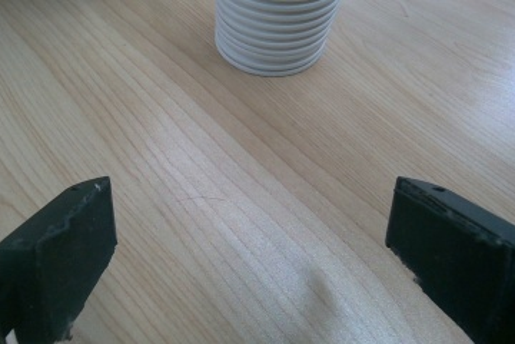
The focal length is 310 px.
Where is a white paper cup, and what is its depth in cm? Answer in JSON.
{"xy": [271, 32], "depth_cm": 16.6}
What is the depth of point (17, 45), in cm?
20.7
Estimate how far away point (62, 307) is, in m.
0.067
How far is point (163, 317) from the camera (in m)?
0.122
